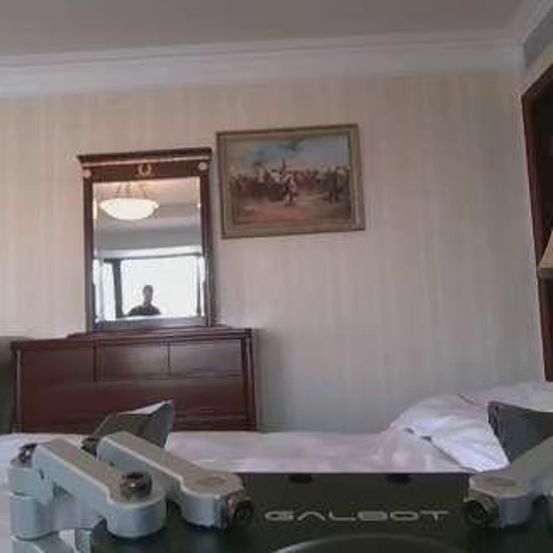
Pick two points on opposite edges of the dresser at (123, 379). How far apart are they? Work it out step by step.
True size ≈ 111.4 cm
Endpoints: (16, 382), (254, 377)
Size in pixels = √((254 - 16)² + (382 - 377)²) = 238 px
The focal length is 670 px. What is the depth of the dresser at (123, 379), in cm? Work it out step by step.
Depth = focal length × true size / size in pixels = 670 × 111.4 / 238 = 313.6 cm
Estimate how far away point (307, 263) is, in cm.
363.3
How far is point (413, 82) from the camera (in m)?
3.74
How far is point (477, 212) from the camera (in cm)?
366.2
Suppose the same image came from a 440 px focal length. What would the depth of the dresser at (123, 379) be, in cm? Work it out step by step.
Depth = focal length × true size / size in pixels = 440 × 111.4 / 238 = 205.9 cm
